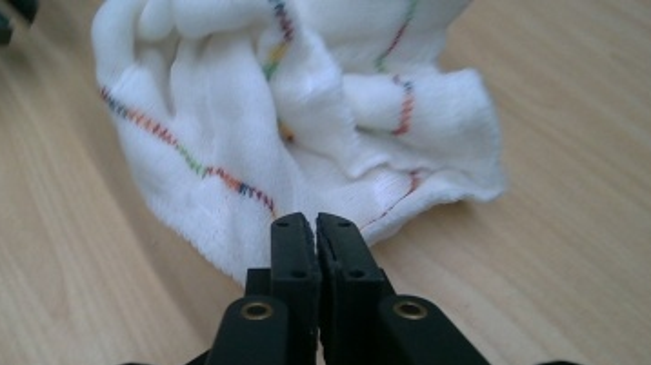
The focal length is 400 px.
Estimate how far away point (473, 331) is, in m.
0.142
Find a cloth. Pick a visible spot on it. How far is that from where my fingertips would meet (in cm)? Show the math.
Where the fingertips would meet: at (308, 248), depth ≈ 11.2 cm
Cloth: at (290, 109), depth ≈ 12.6 cm
Ahead = object depth - fingertip depth = 12.6 - 11.2 = 1.4 cm
Right of the fingertips ≈ -0.5 cm
Down from the fingertips ≈ -4.3 cm
Total distance = √(ahead² + right² + down²) = √(1.4² + (-0.5)² + (-4.3)²) = 4.5 cm
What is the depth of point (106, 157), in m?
0.167
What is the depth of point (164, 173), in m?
0.139
